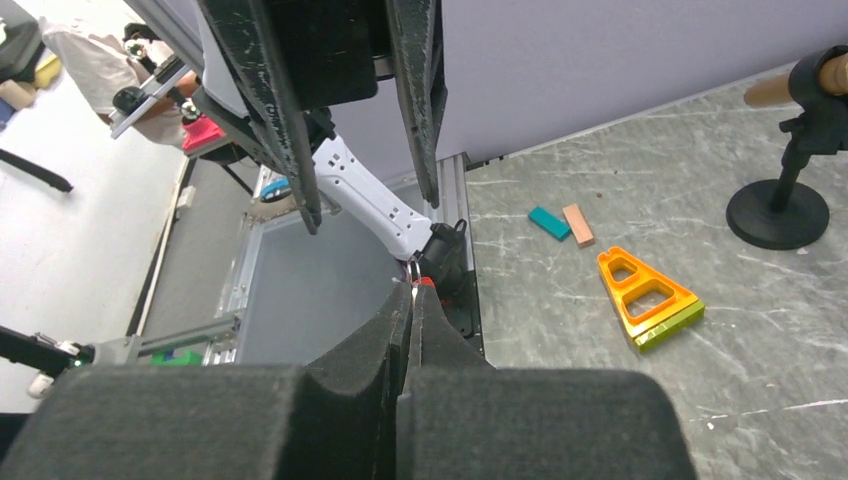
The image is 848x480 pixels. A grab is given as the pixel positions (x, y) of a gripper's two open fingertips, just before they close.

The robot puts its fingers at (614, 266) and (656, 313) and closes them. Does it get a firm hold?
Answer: No

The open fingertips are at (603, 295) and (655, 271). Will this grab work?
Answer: Yes

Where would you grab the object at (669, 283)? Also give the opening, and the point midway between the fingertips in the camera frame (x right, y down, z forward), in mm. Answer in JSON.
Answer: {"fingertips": [[639, 311], [700, 329]], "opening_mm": 74, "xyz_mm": [311, 108, 564]}

